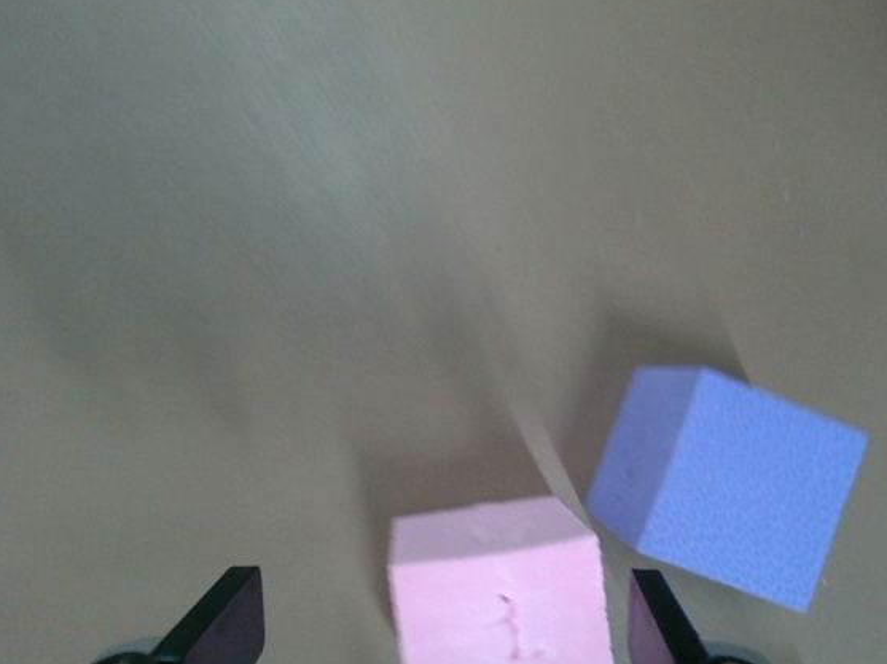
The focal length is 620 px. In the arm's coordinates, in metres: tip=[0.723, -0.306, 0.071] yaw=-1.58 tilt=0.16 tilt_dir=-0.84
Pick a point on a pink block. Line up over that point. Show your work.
Pink block: pixel (499, 601)
Spot straight below the gripper: (442, 584)
Offset right in the image ~ 0.016 m
Offset up in the image ~ -0.006 m
Image right, in the arm's axes = (cos(yaw), sin(yaw)) = (cos(-1.58), sin(-1.58)) = (-0.009, -1.000)
Image up, in the arm's axes = (-sin(yaw), cos(yaw)) = (1.000, -0.009)
Move = offset right * image right + offset up * image up = 0.016 * (-0.009, -1.000) + (-0.006) * (1.000, -0.009) = (-0.006, -0.016) m
Goal = tip + move = (0.723, -0.306) + (-0.006, -0.016) = (0.717, -0.322) m
Distance to move = sqrt((-0.006)**2 + (-0.016)**2) = 0.017 m
Lined up already (within 0.02 m)? 0.017 < 0.02, so yes
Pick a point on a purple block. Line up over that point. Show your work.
Purple block: pixel (725, 481)
Spot straight below the gripper: (442, 584)
Offset right in the image ~ 0.087 m
Offset up in the image ~ 0.026 m
Image right, in the arm's axes = (cos(yaw), sin(yaw)) = (cos(-1.58), sin(-1.58)) = (-0.009, -1.000)
Image up, in the arm's axes = (-sin(yaw), cos(yaw)) = (1.000, -0.009)
Move = offset right * image right + offset up * image up = 0.087 * (-0.009, -1.000) + 0.026 * (1.000, -0.009) = (0.025, -0.087) m
Goal = tip + move = (0.723, -0.306) + (0.025, -0.087) = (0.748, -0.393) m
Distance to move = sqrt(0.025**2 + (-0.087)**2) = 0.091 m
Lined up already (within 0.02 m)? 0.091 >= 0.02, so no
